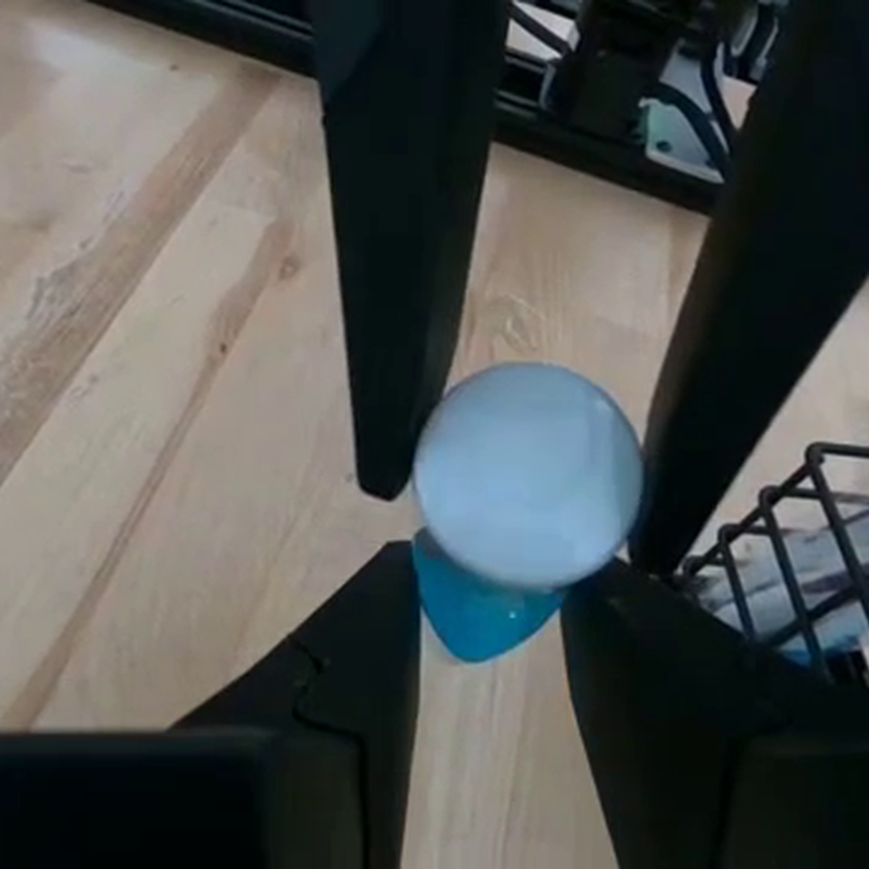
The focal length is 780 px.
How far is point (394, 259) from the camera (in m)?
0.069
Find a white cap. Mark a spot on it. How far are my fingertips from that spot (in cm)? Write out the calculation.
Where the fingertips would meet: at (486, 570), depth: about 10.9 cm
White cap: at (529, 467), depth: about 7.2 cm
Ahead = object depth - fingertip depth = 7.2 - 10.9 = -3.7 cm
Right of the fingertips: about 0.0 cm
Down from the fingertips: about -1.6 cm
Total distance = sqrt(ahead^2 + right^2 + down^2) = sqrt((-3.7)^2 + 0.0^2 + (-1.6)^2) = 4.0 cm
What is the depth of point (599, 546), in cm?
7.1
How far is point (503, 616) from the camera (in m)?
0.087
